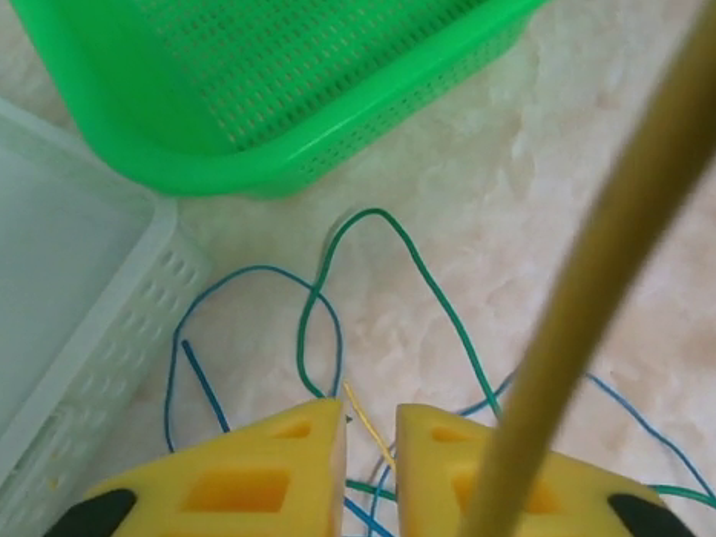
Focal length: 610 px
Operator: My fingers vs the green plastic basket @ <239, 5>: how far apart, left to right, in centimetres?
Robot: 8.2 cm left.
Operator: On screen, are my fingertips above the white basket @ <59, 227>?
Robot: No.
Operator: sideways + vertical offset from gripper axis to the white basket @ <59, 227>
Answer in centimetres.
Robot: 17.2 cm left / 8.2 cm down.
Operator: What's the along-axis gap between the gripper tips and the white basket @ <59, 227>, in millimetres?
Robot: 222 mm.
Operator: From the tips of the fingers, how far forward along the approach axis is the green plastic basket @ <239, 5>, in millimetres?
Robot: 321 mm.
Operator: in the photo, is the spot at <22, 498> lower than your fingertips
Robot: Yes.
